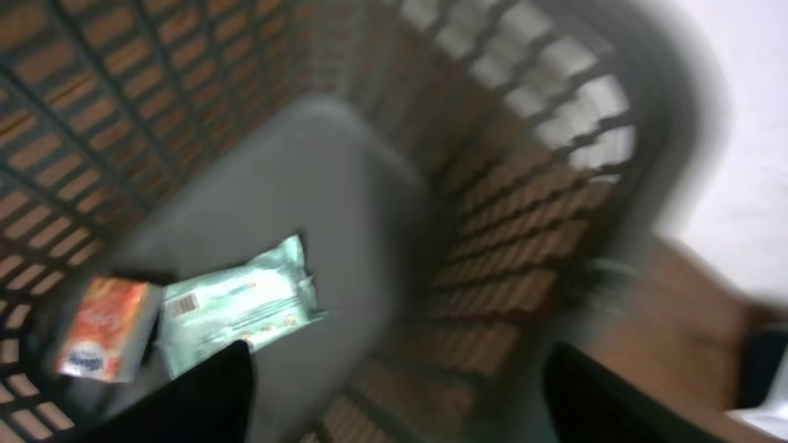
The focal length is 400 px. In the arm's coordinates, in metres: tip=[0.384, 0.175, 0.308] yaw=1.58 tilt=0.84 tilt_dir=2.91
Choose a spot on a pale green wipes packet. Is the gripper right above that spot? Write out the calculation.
Pale green wipes packet: at (250, 303)
Going straight down, the gripper lands at: (314, 366)
Offset right in the image ≈ -0.062 m
Offset up in the image ≈ 0.053 m
Image right, in the arm's axes = (cos(yaw), sin(yaw)) = (cos(1.58), sin(1.58)) = (-0.009, 1.000)
Image up, in the arm's axes = (-sin(yaw), cos(yaw)) = (-1.000, -0.009)
Move = offset right × image right + offset up × image up = -0.062 × (-0.009, 1.000) + 0.053 × (-1.000, -0.009) = (-0.052, -0.062) m
New position = tip + move = (0.384, 0.175) + (-0.052, -0.062) = (0.332, 0.113) m
Length of the move = √((-0.052)² + (-0.062)²) = 0.081 m
Lined up (within 0.02 m)? 0.081 ≥ 0.02, so no
